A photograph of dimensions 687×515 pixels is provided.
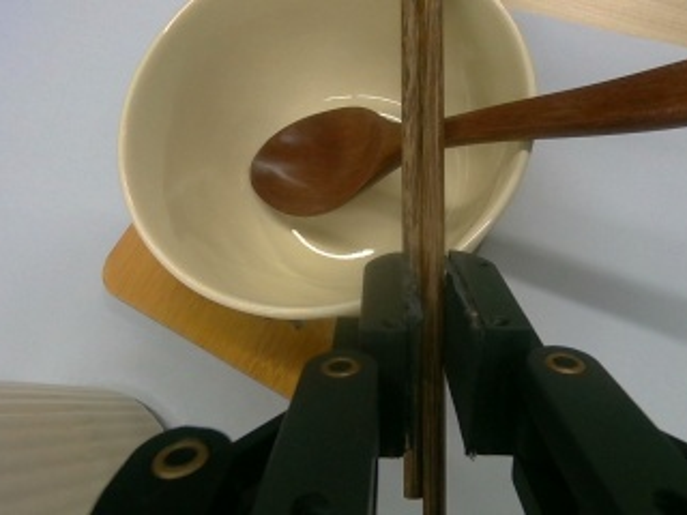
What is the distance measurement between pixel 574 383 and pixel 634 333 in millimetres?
121

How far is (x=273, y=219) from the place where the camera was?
7.38 inches

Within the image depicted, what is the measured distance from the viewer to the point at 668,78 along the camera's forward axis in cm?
9.0

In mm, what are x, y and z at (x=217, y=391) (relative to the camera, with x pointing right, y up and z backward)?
(-49, -53, -188)

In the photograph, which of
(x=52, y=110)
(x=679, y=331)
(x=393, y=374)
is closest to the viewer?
(x=393, y=374)

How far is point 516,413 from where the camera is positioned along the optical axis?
0.236 feet

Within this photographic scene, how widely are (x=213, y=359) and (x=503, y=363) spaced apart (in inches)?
5.71

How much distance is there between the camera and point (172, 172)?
0.517 ft

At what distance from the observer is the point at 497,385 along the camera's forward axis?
0.235 feet

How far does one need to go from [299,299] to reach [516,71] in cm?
8.9

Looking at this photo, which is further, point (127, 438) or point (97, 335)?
point (97, 335)

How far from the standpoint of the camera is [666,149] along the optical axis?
0.173 metres

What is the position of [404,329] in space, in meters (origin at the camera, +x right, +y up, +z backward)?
(0.010, -0.012, -0.076)

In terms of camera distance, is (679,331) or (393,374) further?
(679,331)

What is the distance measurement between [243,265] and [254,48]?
7.9cm

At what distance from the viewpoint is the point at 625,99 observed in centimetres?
9.5

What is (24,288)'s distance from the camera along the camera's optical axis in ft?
0.729

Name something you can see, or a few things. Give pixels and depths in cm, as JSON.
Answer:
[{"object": "glossy bowl", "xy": [196, 194], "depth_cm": 16.6}]
